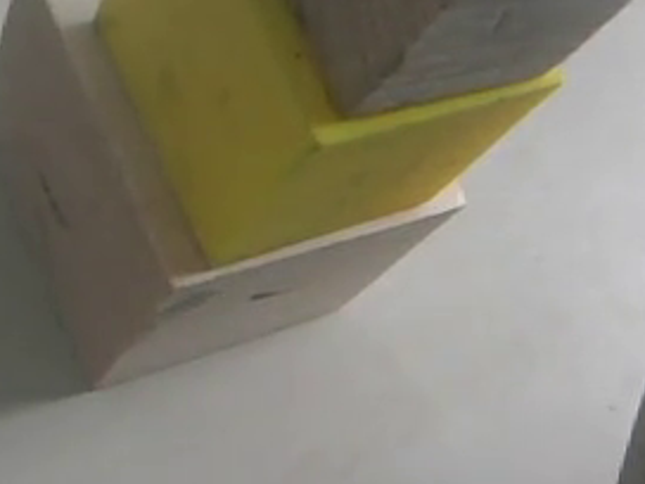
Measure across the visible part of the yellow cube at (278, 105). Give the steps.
Physical size: about 8.0 cm
Endpoints: (102, 3), (432, 195)
Size in the image = sqrt((432 - 102)^2 + (195 - 3)^2) = 382 px
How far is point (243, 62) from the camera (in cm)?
21.0
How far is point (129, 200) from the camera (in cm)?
24.8
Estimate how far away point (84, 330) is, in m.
0.300
